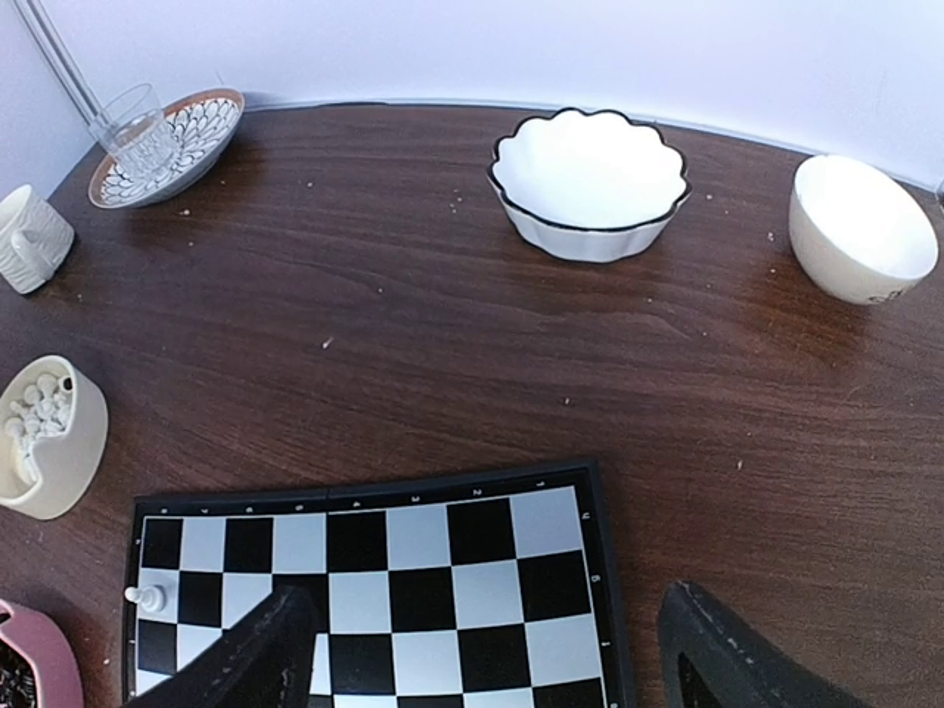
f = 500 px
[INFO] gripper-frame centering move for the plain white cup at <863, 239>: right: 29.0 centimeters / up: 4.6 centimeters
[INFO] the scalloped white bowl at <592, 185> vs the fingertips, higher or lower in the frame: higher
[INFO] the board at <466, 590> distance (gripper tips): 14.0 centimeters
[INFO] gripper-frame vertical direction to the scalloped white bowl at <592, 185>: up
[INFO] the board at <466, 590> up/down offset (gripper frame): down: 10.5 centimeters
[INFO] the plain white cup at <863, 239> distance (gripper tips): 38.2 centimeters
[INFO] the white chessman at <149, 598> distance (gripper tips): 24.9 centimeters
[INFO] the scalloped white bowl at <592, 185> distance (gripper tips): 33.6 centimeters
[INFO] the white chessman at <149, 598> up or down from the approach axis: down
